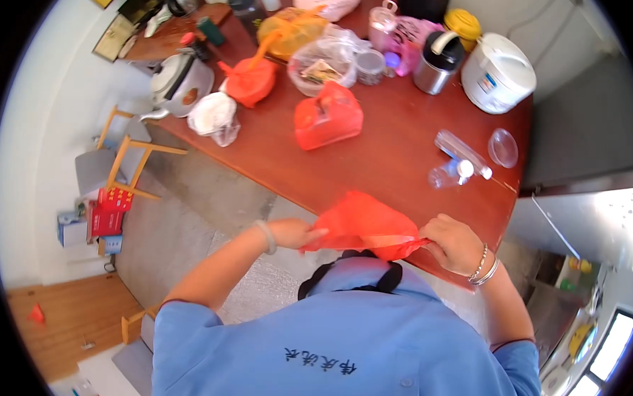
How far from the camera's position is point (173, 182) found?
5.218 feet

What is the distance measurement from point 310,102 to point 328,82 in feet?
0.218

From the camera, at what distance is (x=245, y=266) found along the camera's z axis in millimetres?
342

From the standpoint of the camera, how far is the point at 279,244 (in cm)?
37.6

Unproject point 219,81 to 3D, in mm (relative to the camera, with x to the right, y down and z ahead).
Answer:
(-356, -420, 655)

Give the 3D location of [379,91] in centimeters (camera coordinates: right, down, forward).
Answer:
(18.8, -32.3, 58.4)

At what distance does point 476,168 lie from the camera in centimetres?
50.9

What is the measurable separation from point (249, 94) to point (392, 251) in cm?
57.4

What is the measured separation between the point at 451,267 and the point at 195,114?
79.0 cm

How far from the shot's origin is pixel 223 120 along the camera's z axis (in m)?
0.599

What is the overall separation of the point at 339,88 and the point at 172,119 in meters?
0.748

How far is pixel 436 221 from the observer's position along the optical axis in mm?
304

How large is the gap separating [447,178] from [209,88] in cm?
87.4

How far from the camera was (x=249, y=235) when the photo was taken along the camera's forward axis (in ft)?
1.132

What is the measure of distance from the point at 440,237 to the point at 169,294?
0.426 meters

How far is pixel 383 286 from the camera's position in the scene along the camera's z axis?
331mm

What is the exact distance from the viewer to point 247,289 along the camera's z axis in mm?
1432

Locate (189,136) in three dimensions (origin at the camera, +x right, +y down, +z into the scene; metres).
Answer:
(-0.516, -0.249, 0.746)
